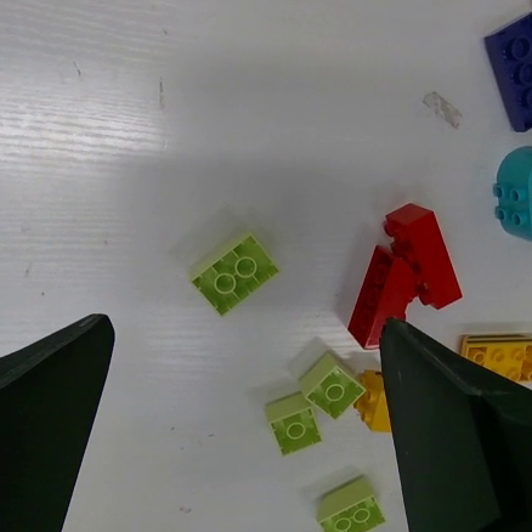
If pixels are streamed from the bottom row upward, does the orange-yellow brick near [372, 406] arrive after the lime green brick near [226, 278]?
No
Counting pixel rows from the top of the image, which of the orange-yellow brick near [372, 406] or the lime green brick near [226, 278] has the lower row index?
The lime green brick
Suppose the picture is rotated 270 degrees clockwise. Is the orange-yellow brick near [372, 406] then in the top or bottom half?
Top
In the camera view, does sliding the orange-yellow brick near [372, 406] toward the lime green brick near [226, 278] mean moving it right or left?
Left
